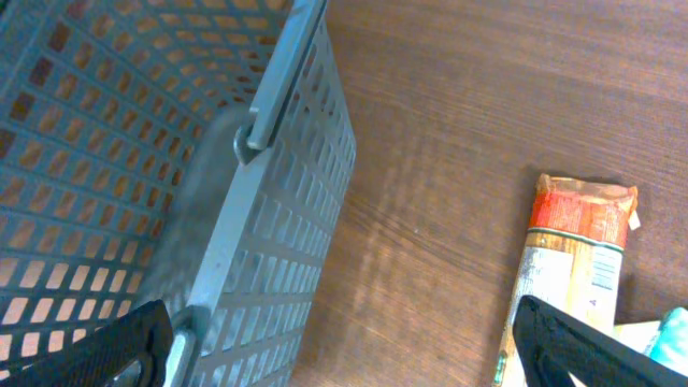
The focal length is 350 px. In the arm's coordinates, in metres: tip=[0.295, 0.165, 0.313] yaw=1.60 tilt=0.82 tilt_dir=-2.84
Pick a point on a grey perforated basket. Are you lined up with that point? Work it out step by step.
Grey perforated basket: at (156, 86)
Spot straight below the gripper: (422, 315)
Offset right in the picture ≈ -0.268 m
Offset up in the picture ≈ 0.238 m
Picture right, in the arm's axes = (cos(yaw), sin(yaw)) = (cos(1.60), sin(1.60)) = (-0.029, 1.000)
Picture up, in the arm's axes = (-sin(yaw), cos(yaw)) = (-1.000, -0.029)
Move = offset right × picture right + offset up × picture up = -0.268 × (-0.029, 1.000) + 0.238 × (-1.000, -0.029) = (-0.230, -0.275) m
New position = tip + move = (0.295, 0.165) + (-0.230, -0.275) = (0.065, -0.110) m
Distance to move = √((-0.230)² + (-0.275)²) = 0.359 m
Lined up (within 0.02 m)? 0.359 ≥ 0.02, so no
